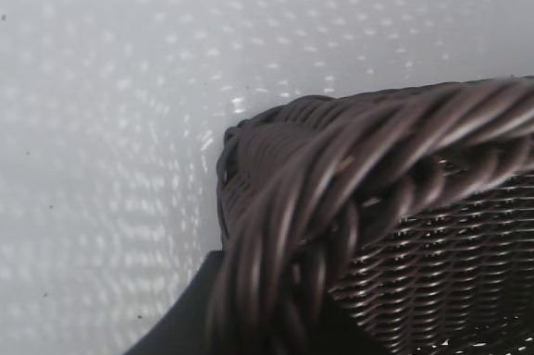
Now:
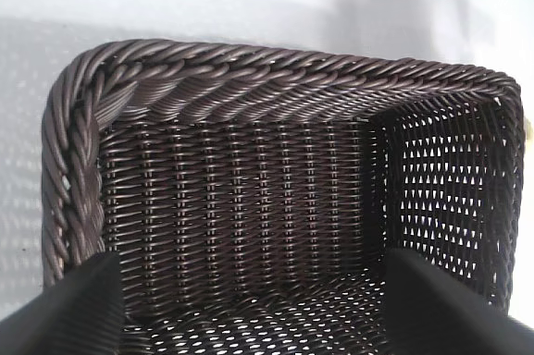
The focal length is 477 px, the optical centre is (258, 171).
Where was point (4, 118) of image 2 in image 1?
[103, 141]
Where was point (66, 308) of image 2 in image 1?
on the gripper
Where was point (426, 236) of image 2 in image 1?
out of view
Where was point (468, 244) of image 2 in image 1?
out of view
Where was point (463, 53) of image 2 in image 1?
out of view
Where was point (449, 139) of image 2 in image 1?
out of view
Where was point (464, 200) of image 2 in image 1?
out of view
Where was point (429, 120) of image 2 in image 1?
out of view
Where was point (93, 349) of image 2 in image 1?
on the gripper
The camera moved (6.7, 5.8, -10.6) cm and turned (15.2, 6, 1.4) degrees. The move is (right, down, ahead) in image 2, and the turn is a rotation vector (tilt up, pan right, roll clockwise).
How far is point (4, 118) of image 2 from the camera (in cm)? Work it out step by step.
Match in image 1: (103, 141)
Lens distortion: small
With the camera's turn undone = (103, 141) rotated by (-15.2, -6, -1.4) degrees = (42, 275)
Parallax in y = 275 - 118 = 157 px
Pixels from centre = 275 - 171 = 104 px
Depth = (focal length * move down - pixels from centre * move ahead) / parallax = (477 * 5.8 - 104 * (-10.6)) / 157 = (2766.6 - (-1102.4)) / 157 = 3869 / 157 = 24.6 cm
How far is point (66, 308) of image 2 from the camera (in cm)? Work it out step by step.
Match in image 1: it moves with the camera, so can't triangulate
Depth ≈ 8.7 cm
